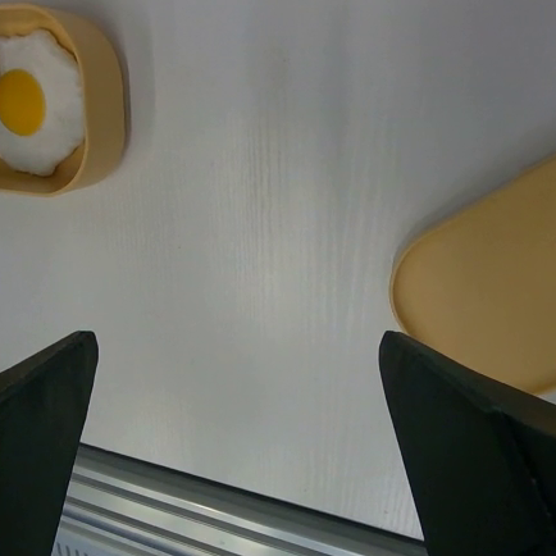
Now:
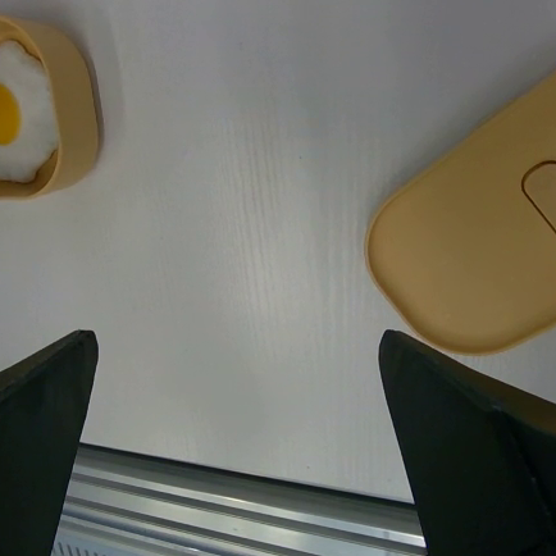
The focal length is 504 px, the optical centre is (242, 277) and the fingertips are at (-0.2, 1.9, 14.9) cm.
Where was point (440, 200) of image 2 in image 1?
[473, 244]
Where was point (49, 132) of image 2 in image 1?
[74, 128]
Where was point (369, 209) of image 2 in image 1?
[396, 245]
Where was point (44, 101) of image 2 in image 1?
[71, 96]
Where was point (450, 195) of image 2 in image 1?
[484, 240]
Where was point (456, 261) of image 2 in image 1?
[483, 307]
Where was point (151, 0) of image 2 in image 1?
[193, 4]
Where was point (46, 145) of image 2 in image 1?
[70, 140]
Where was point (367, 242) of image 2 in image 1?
[392, 278]
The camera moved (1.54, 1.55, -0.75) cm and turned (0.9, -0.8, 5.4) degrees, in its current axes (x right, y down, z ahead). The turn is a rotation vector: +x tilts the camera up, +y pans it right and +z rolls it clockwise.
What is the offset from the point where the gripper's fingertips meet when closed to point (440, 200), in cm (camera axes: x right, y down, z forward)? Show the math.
In image 1: (473, 244)
Lens distortion: small
Corrected for the turn = (473, 244) rotated by (-0.9, 0.8, -5.4) degrees = (477, 230)
Disparity in x = 477 − 440 = 37 px
Pixels from centre = 477 − 242 = 235 px
Depth = (focal length × move right − pixels from centre × move ahead) / disparity = (504 × 1.54 − 235 × (-0.75)) / 37 = (776.16 − (-176.25)) / 37 = 952.41 / 37 = 25.7 cm
Right of the camera = (x − centre x) × depth / focal length = (440 − 242) × 25.7 / 504 = 10.1 cm
Down from the camera = (y − centre y) × depth / focal length = (200 − 277) × 25.7 / 504 = -3.9 cm
Offset = (right, down, depth) − fingertips = (10.1, -3.9, 25.7) − (-0.2, 1.9, 14.9) = (10.3, -5.8, 10.8) cm
Would the fingertips close on that exact spot? no
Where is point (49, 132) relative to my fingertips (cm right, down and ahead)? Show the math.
In image 1: (74, 128)
Lens distortion: small
Corrected for the turn = (74, 128) rotated by (-0.9, 0.8, -5.4) degrees = (70, 153)
Disparity in x = 70 − 49 = 21 px
Pixels from centre = 70 − 242 = -172 px
Depth = (focal length × move right − pixels from centre × move ahead) / disparity = (504 × 1.54 − (-172) × (-0.75)) / 21 = (776.16 − 129) / 21 = 647.16 / 21 = 30.8 cm
Right of the camera = (x − centre x) × depth / focal length = (49 − 242) × 30.8 / 504 = -11.8 cm
Down from the camera = (y − centre y) × depth / focal length = (132 − 277) × 30.8 / 504 = -8.9 cm
Offset = (right, down, depth) − fingertips = (-11.8, -8.9, 30.8) − (-0.2, 1.9, 14.9) = (-11.6, -10.8, 15.9) cm
Would the fingertips close on that exact spot? no
